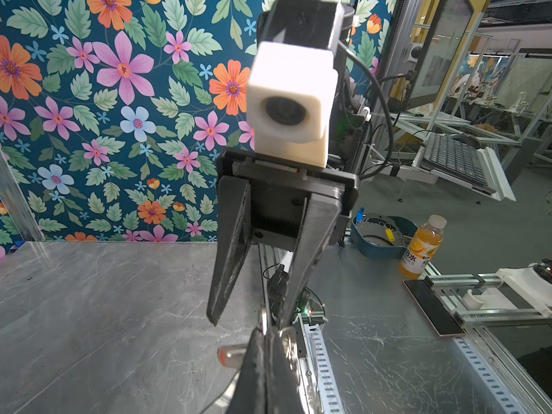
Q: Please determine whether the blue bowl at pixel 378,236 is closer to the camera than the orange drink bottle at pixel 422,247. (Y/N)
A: N
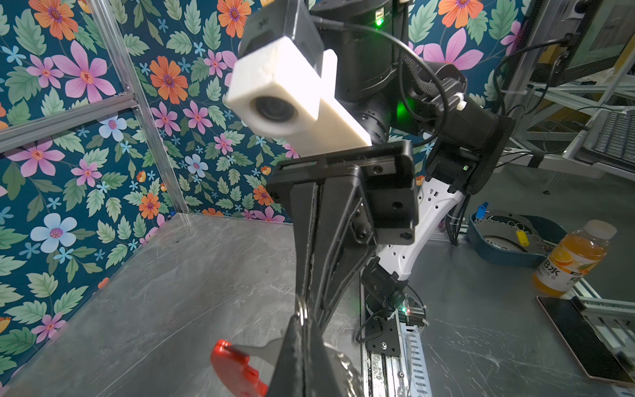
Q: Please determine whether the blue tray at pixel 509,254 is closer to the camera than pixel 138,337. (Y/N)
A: N
